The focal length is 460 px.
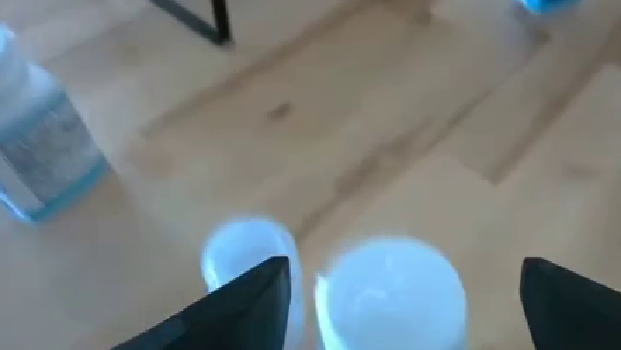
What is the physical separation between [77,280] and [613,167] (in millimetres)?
289

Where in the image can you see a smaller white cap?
(239,249)

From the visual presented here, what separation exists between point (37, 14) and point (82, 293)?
227 millimetres

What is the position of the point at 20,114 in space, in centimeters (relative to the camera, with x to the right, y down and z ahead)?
(-11.9, -2.4, 20.4)

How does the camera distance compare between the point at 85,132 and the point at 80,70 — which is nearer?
the point at 85,132

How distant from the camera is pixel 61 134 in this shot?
0.734ft

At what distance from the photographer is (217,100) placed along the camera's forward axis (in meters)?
0.289

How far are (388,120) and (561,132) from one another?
0.354 ft

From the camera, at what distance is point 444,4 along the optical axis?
35.1 centimetres

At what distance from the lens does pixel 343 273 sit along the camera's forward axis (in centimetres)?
12.7

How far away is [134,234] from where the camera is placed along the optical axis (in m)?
0.232

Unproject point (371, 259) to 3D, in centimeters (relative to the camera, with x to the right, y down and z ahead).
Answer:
(1.8, 2.4, 12.9)

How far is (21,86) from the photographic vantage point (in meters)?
0.204

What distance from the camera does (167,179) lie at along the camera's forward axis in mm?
252

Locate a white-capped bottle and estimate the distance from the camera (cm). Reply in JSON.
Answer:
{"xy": [388, 318], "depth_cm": 11.7}

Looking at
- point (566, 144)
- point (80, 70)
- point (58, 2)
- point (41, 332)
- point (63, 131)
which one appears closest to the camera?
point (41, 332)

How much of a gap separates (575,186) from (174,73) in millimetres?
253

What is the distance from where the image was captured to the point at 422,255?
0.424 feet

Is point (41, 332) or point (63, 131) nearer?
point (41, 332)
